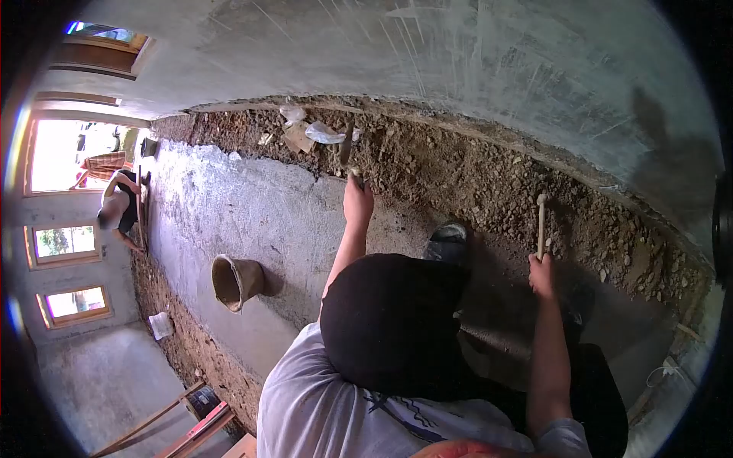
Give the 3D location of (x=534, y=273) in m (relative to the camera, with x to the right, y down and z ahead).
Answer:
(0.420, 0.112, 0.498)

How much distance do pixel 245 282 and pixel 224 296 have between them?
0.199 metres

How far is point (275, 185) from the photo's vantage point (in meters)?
0.910

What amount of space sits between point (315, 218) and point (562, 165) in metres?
0.853

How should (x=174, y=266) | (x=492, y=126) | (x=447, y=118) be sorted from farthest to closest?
(x=174, y=266) → (x=447, y=118) → (x=492, y=126)

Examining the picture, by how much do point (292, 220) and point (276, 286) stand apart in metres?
0.300

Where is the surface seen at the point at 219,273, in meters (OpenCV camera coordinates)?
(-0.653, 0.184, 0.841)

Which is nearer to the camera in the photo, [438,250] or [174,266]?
[438,250]

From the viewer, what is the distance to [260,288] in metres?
0.917

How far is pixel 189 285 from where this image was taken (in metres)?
1.259

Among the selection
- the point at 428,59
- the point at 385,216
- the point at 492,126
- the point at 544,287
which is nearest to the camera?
the point at 428,59

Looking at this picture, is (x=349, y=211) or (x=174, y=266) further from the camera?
(x=174, y=266)

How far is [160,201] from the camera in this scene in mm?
1453

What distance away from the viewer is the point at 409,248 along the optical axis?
72.7 centimetres

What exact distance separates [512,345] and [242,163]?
1360mm

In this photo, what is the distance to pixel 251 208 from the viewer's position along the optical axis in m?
0.967

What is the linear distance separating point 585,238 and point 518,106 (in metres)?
0.501

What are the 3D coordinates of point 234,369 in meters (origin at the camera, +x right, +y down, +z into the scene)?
(-0.907, 0.909, 1.151)

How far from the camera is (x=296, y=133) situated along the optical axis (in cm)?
86.0

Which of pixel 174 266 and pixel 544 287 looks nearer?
pixel 544 287

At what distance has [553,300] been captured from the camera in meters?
0.415

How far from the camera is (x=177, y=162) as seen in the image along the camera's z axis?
4.241ft

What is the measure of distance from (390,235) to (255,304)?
29.26 inches
